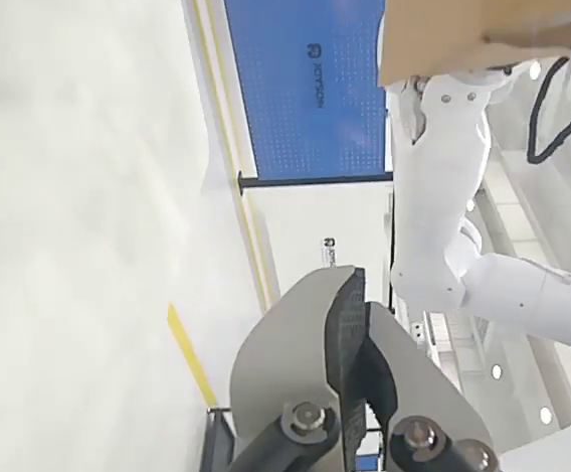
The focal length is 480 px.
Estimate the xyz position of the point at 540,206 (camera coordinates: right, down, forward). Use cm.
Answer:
(309.5, -39.2, 558.3)

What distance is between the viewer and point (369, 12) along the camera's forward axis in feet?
9.253

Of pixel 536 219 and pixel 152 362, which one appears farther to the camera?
pixel 536 219

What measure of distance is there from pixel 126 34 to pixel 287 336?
365 millimetres

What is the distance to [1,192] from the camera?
243mm

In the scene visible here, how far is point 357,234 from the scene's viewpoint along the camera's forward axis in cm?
372.9

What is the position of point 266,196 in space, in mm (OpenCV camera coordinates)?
(-127, -275, 3622)

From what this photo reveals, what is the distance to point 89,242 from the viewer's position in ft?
1.063

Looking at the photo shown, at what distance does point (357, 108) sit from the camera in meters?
3.166

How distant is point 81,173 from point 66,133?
25mm

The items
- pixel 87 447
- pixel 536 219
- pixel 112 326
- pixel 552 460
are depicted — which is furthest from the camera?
pixel 536 219

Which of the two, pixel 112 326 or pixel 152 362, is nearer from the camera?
pixel 112 326

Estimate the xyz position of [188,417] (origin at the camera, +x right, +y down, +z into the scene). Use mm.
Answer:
(-440, 809, 2154)

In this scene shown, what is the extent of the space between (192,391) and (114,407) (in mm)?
2022

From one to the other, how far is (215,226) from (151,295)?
251.9cm

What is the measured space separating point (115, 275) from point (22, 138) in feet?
0.394

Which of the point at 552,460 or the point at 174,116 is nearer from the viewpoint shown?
the point at 552,460

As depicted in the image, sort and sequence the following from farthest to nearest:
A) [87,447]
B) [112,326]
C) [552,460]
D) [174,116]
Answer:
1. [174,116]
2. [552,460]
3. [112,326]
4. [87,447]

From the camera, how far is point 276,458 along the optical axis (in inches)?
3.22

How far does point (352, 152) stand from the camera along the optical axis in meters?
3.357

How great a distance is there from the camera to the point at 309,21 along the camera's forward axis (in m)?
2.885

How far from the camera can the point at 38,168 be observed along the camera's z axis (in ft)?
0.900

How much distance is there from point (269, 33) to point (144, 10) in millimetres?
2684
